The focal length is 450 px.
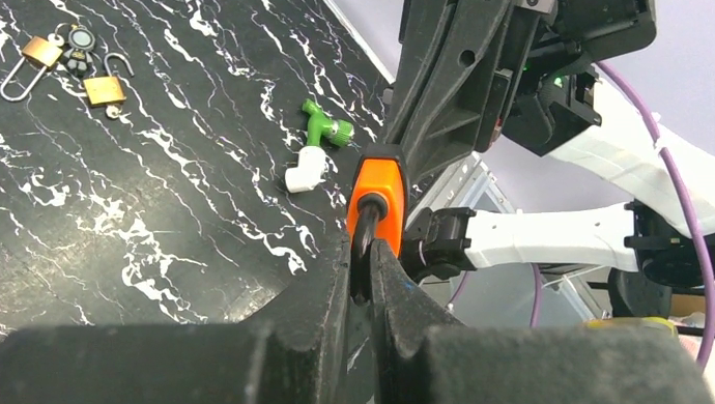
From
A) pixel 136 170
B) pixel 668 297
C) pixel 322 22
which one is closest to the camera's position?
pixel 136 170

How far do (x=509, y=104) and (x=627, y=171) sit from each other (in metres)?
0.19

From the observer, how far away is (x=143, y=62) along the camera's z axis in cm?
56.6

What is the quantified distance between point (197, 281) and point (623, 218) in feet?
1.61

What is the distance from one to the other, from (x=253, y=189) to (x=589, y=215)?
0.42m

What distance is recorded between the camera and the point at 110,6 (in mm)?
562

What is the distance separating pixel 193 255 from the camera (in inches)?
21.07

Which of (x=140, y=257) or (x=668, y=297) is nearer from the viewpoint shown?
(x=140, y=257)

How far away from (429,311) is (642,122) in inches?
14.82

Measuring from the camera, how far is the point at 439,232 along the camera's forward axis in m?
0.61

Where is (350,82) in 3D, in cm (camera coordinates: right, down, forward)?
(-1.1, -20.3, 75.8)

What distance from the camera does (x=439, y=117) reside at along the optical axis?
9.57 inches

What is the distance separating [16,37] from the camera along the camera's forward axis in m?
0.49

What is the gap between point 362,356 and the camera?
2.041 feet

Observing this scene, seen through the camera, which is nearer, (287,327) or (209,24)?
(287,327)

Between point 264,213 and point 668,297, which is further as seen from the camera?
point 668,297

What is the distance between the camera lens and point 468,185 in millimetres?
856

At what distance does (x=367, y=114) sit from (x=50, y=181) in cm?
46.2

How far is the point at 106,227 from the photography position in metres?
0.49

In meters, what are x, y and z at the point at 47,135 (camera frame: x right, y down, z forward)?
(-0.336, -0.072, 0.484)

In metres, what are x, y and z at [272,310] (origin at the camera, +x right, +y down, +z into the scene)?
(-0.016, 0.021, 0.086)

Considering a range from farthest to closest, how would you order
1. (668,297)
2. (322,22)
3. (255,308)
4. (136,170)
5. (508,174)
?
1. (668,297)
2. (508,174)
3. (322,22)
4. (255,308)
5. (136,170)

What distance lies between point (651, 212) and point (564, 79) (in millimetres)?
230
